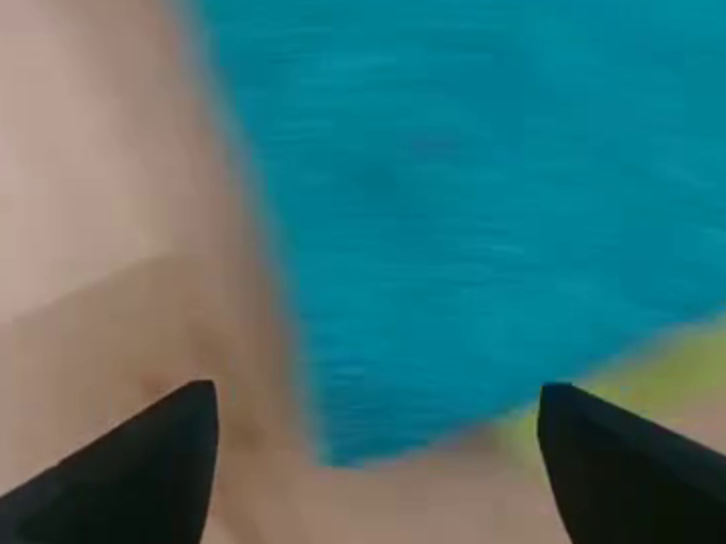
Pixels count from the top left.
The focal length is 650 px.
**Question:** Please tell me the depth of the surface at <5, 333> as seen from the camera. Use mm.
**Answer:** 135mm

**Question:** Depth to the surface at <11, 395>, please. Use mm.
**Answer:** 135mm

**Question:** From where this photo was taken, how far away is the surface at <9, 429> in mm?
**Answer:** 135mm

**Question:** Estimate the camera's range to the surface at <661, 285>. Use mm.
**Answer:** 138mm

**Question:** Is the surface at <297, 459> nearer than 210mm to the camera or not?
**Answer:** yes

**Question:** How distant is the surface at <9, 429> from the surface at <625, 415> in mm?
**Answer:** 122mm

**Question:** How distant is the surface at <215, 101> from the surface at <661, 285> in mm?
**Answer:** 104mm

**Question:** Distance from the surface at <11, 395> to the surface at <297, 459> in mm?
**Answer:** 64mm

